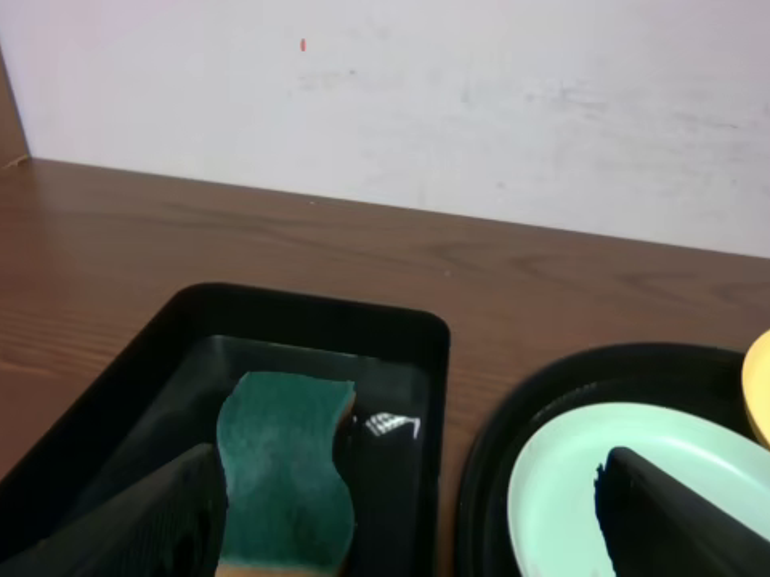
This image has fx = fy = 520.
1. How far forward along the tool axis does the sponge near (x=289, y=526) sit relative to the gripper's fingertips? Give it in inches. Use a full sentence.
Projected onto the approach axis, the distance from the fingertips to the sponge near (x=289, y=526) comes to 3.4in.
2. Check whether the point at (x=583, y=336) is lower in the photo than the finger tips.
No.
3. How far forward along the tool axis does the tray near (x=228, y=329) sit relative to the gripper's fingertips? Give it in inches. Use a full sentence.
Projected onto the approach axis, the distance from the fingertips to the tray near (x=228, y=329) comes to 10.1in.
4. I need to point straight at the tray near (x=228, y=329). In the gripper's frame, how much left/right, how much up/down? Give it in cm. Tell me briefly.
It's 13.4cm left and 12.0cm down.
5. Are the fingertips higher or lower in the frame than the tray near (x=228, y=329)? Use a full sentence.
In the frame, the fingertips appear lower than the tray near (x=228, y=329).
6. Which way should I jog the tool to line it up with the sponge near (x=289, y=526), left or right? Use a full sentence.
In this image, the sponge near (x=289, y=526) sits on the gripper's left.
